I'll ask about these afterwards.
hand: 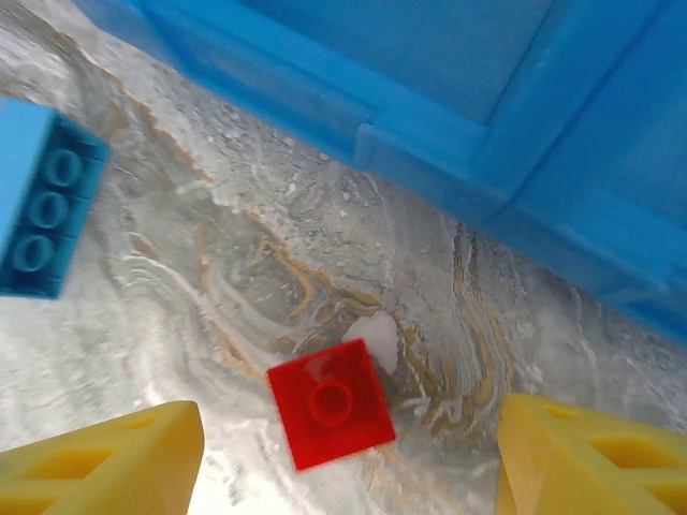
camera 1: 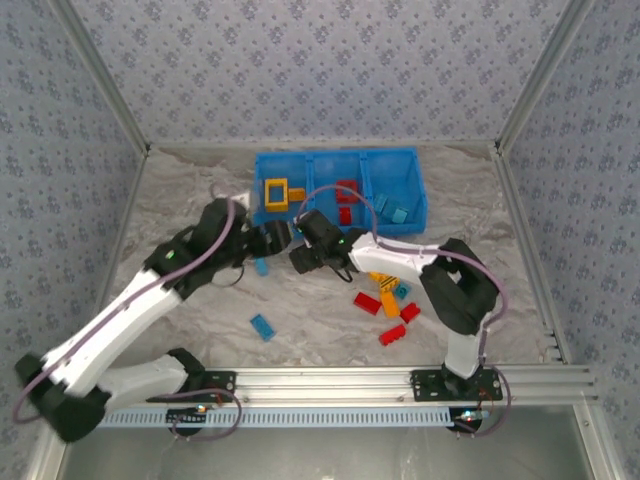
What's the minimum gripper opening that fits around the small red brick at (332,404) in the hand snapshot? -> roughly 3.2 cm
